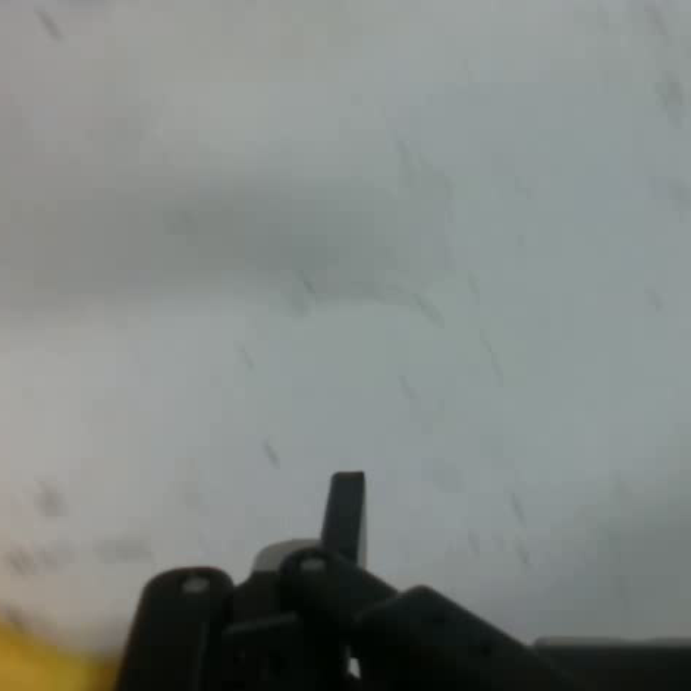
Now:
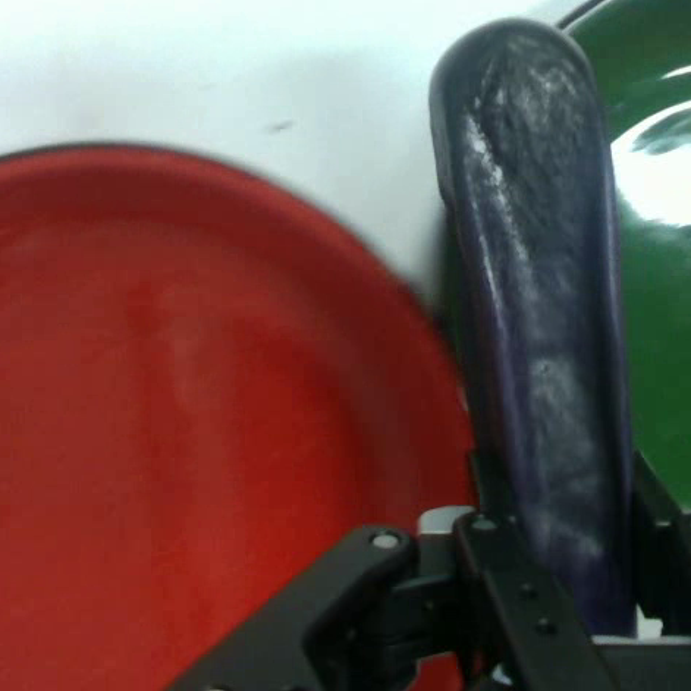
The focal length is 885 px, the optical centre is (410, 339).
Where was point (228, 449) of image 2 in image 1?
out of view
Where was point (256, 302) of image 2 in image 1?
out of view
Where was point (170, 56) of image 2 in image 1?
out of view
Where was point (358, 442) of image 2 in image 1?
out of view
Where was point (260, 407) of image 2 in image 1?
out of view
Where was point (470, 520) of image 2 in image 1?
on the gripper
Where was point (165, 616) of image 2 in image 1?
out of view
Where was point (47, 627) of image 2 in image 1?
out of view
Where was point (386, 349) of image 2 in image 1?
out of view
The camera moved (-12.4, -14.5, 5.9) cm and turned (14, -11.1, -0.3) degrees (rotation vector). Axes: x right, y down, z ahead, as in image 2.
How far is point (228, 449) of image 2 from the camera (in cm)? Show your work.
Same point in image 1: out of view, so can't triangulate
Estimated depth: about 29.8 cm
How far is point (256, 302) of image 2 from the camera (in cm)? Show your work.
Same point in image 1: out of view, so can't triangulate
Estimated depth: about 30.3 cm
